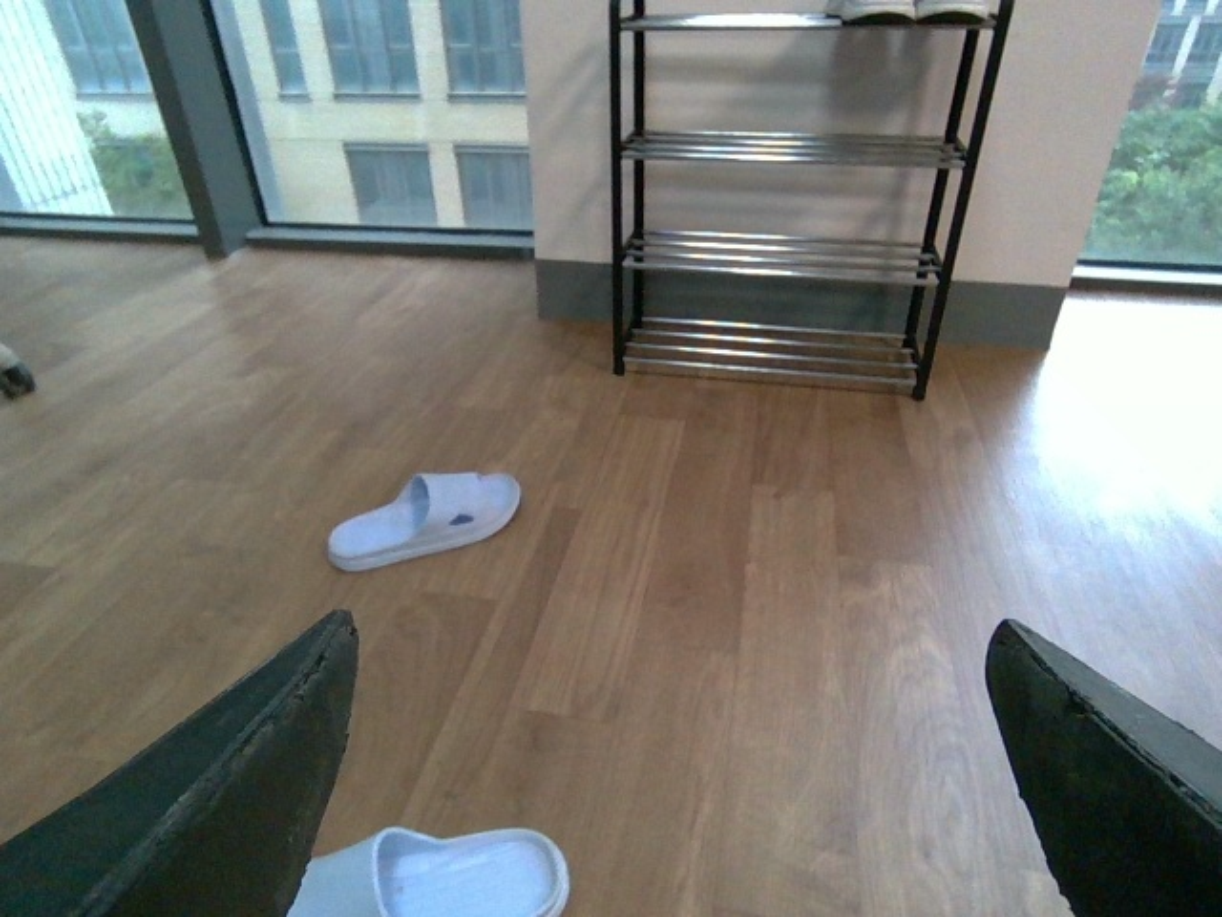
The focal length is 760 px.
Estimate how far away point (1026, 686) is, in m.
0.090
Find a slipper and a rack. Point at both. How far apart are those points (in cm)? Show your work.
Slipper: pixel (443, 511), depth ≈ 91.4 cm
Rack: pixel (888, 362), depth ≈ 134.1 cm
Difference in the image plane ≈ 73.1 cm
Depth difference = 134.1 - 91.4 = 42.7 cm
Total distance = √(difference in the image plane² + depth difference²) = √(73.1² + 42.7²) = 84.7 cm
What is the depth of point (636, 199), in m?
1.326
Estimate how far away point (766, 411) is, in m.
1.197
